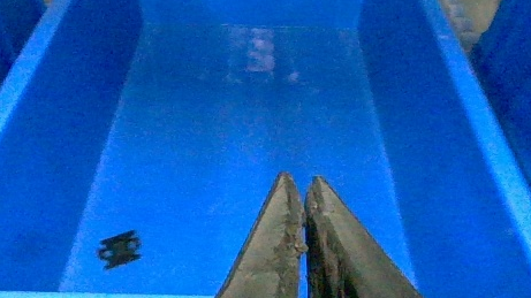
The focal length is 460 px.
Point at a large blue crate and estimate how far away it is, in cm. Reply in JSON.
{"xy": [182, 254], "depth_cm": 40.6}
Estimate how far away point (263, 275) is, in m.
0.069
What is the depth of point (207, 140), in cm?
51.7
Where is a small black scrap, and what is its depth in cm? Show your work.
Position in the image: (120, 247)
Endpoints: (98, 257), (141, 243)
Size in the image = sqrt((141 - 98)**2 + (257 - 243)**2) = 45 px
Physical size ~ 3.8 cm
Depth = focal length * physical size / size in the image = 460 * 3.8 / 45 = 38.8 cm
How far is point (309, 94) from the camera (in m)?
0.578
